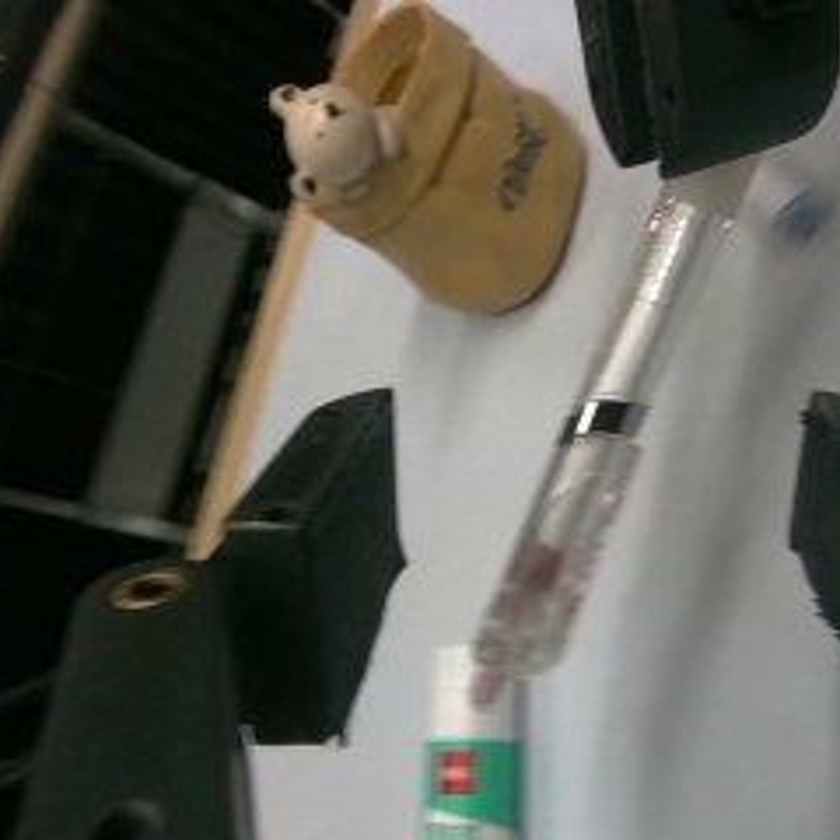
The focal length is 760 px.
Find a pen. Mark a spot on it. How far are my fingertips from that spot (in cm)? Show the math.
Where the fingertips would meet: at (597, 464), depth: about 11.2 cm
Pen: at (575, 502), depth: about 11.8 cm
Forward = object depth - fingertip depth = 11.8 - 11.2 = 0.6 cm
Right of the fingertips: about -0.3 cm
Down from the fingertips: about 0.6 cm
Straight-line distance = sqrt(forward^2 + right^2 + down^2) = sqrt(0.6^2 + (-0.3)^2 + 0.6^2) = 0.9 cm
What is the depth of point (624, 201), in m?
0.26
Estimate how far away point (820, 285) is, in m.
0.19
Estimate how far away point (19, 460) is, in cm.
146.1
